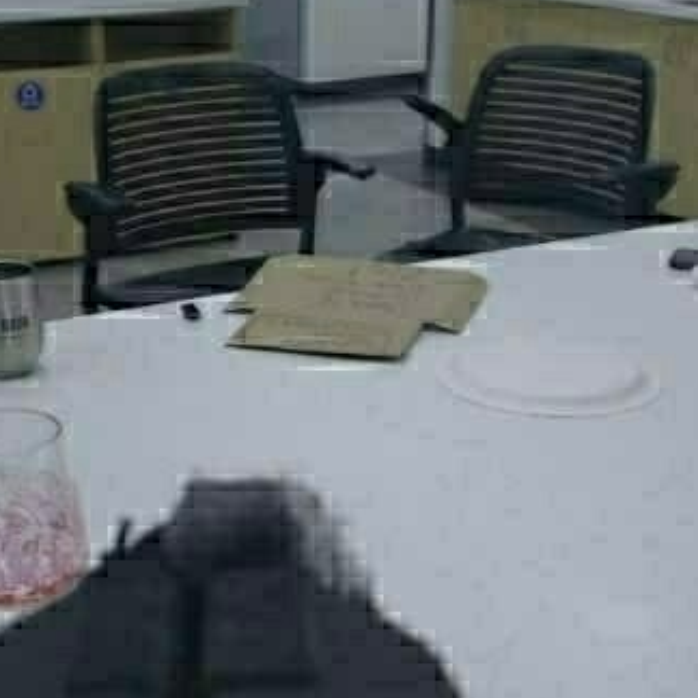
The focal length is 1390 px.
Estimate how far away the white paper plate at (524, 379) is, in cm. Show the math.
Physical size ~ 20.4 cm
Edge pixels: (442, 379), (655, 379)
Apparent size = 655 - 442 = 213 px
Distance from the camera = focal length * physical size / apparent size = 1390 * 20.4 / 213 = 133.1 cm
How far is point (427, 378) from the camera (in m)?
1.33
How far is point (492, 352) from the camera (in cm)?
138.6
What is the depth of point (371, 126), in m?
6.06
